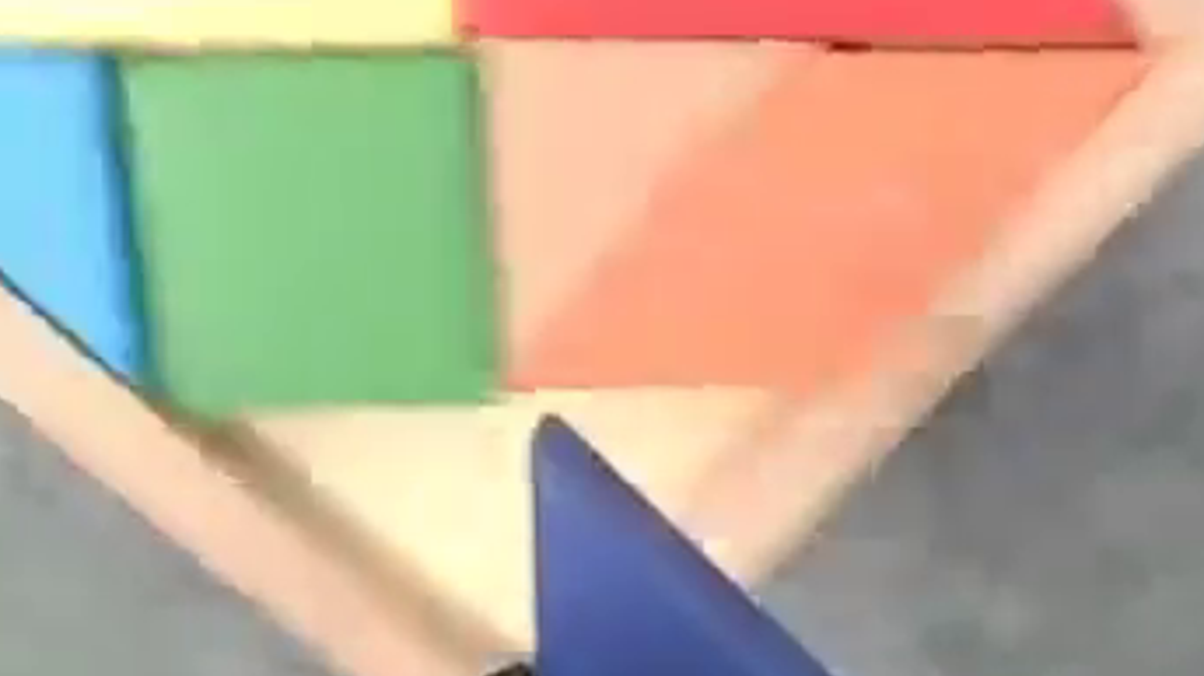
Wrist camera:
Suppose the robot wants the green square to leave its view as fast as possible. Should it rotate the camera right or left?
right
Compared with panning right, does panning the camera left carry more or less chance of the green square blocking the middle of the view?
more
